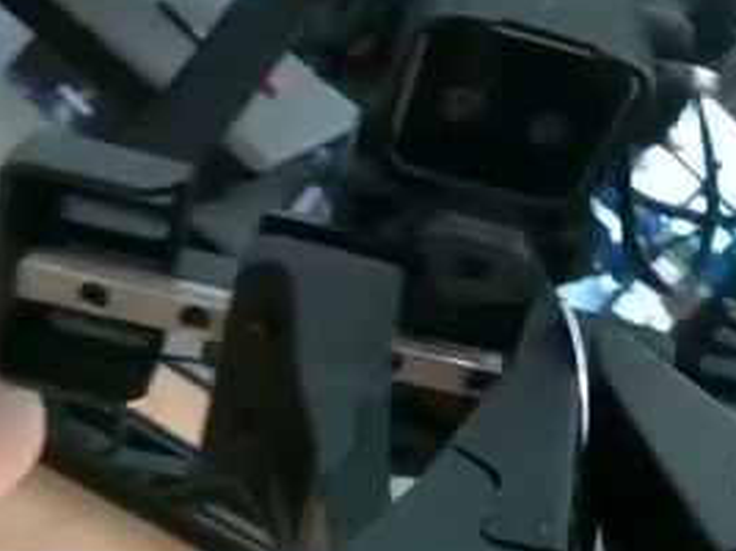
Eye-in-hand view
**Question:** What's the difference between how far pixel (450, 180) is and how far pixel (525, 411) is from the camera? Reply in plain English.
**Answer:** Roughly 116 mm.

**Question:** Between pixel (4, 243) and pixel (478, 384), how far is it? Reply in plain English.
**Answer:** About 99 mm, straight-line.

**Question:** Say which is more distant from the camera: pixel (478, 384) or pixel (712, 20). Reply in plain English.
**Answer:** Pixel (712, 20) is the farther one.

**Question:** Could you check if pixel (4, 243) is closer to the camera than 81 mm? Write 1 for yes and 0 for no.
**Answer:** 0

**Question:** What's the depth to pixel (4, 337)? Reply in plain English.
**Answer:** 194 mm.

**Question:** From this vantage point, how far off is pixel (9, 249)? Reply in plain English.
**Answer:** 184 mm from the camera.

**Question:** Measure pixel (712, 20) to pixel (525, 411), straight line. Reply in plain English.
**Answer:** My estimate is 184 mm.

